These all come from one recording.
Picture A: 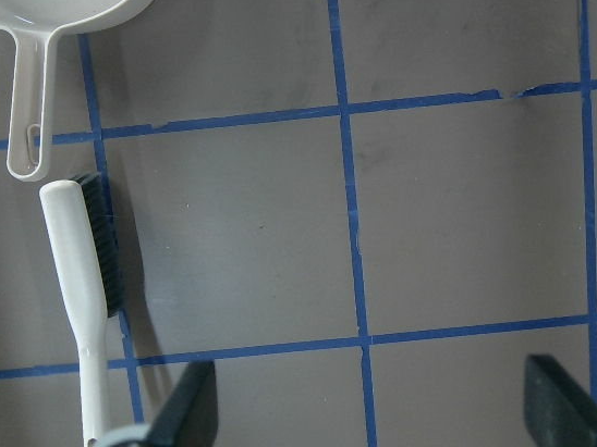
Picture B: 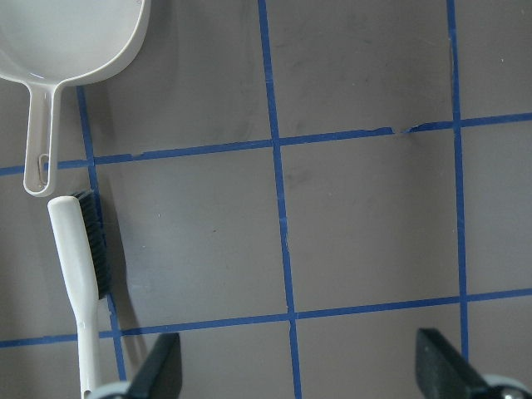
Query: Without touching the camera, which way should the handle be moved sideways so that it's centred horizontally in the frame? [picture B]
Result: right
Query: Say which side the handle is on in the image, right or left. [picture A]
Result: left
